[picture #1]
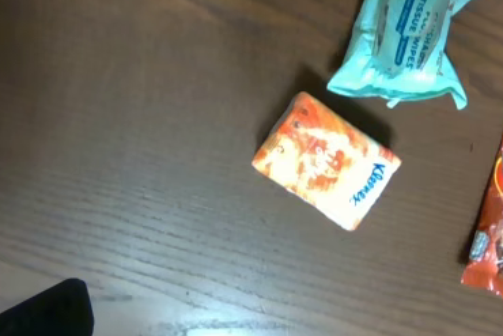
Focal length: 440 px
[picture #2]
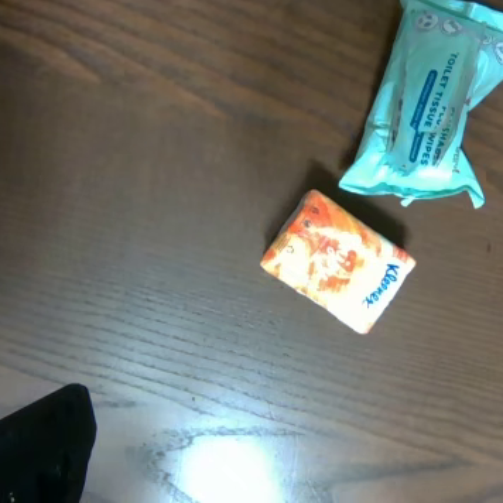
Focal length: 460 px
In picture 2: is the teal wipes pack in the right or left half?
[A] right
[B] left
[A] right
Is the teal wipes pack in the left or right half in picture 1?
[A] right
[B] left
[A] right
